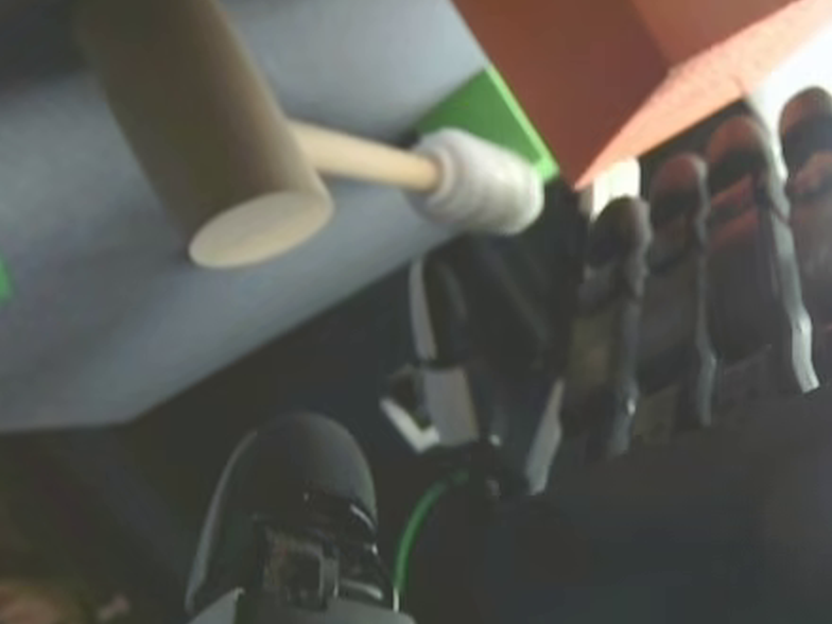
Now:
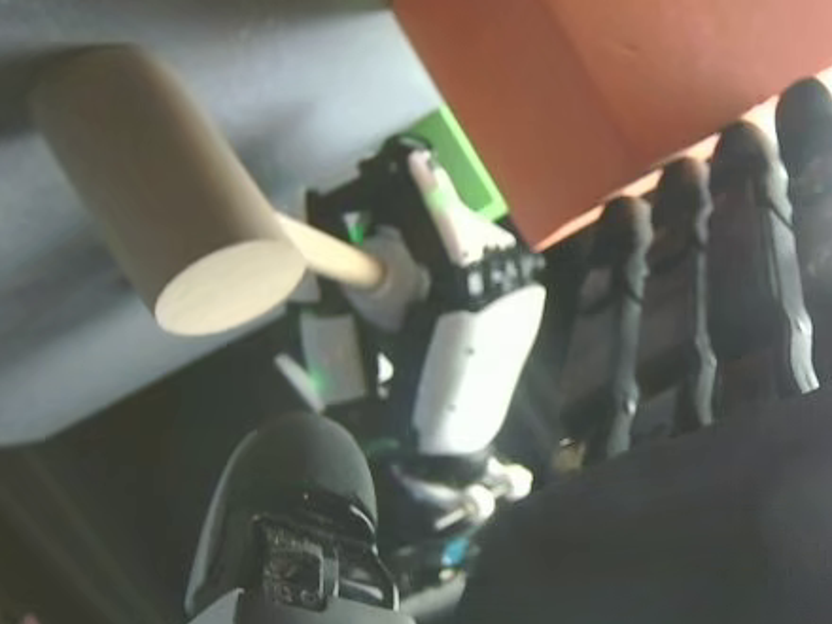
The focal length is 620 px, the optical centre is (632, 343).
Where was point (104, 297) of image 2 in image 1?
[174, 272]
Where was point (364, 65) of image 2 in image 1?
[401, 18]
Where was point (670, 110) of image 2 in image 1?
[703, 5]
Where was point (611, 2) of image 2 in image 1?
out of view
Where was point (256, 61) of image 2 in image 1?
[297, 11]
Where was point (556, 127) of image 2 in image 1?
[588, 40]
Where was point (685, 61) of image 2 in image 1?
out of view
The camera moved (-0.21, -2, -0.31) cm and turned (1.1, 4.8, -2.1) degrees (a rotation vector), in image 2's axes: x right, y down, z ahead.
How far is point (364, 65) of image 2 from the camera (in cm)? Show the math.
In image 1: (401, 18)
Lens distortion: small
Without the rotation = (401, 18) rotated by (-1.1, -4.8, 2.1) degrees = (355, 13)
Shift in y = 13 - 65 = -52 px
Pixels from centre = 13 - 343 = -330 px
Depth = (focal length × move down - pixels from centre × move ahead) / shift = (620 × (-2) - (-330) × (-0.31)) / (-52) = (-1240 - 102.3) / (-52) = -1342.3 / (-52) = 25.8 cm
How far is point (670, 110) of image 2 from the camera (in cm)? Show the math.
In image 1: (703, 5)
Lens distortion: small
Without the rotation = (703, 5) rotated by (-1.1, -4.8, 2.1) degrees = (662, 24)
Shift in y = 24 - 110 = -86 px
Pixels from centre = 24 - 343 = -319 px
Depth = (focal length × move down - pixels from centre × move ahead) / shift = (620 × (-2) - (-319) × (-0.31)) / (-86) = (-1240 - 98.89) / (-86) = -1338.89 / (-86) = 15.6 cm
